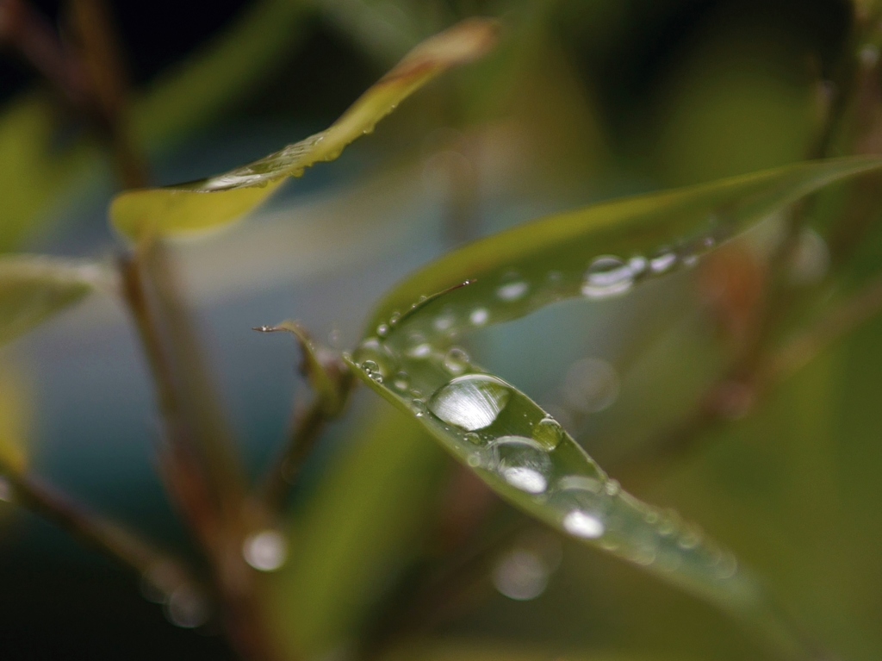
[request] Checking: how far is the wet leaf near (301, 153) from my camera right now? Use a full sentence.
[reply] From where the picture was taken, the wet leaf near (301, 153) is about 2.3 in away.
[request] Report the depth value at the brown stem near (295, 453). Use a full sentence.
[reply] The picture puts the brown stem near (295, 453) at a depth of 2.7 in.
